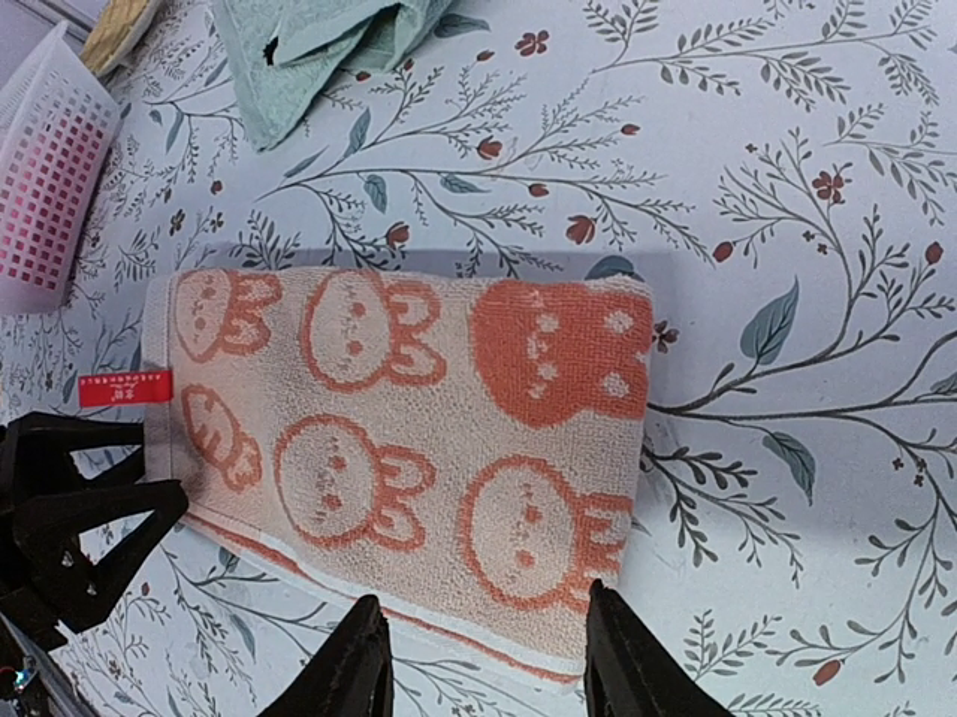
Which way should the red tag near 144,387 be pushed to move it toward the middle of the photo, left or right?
right
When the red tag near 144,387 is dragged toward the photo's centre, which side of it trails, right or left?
left
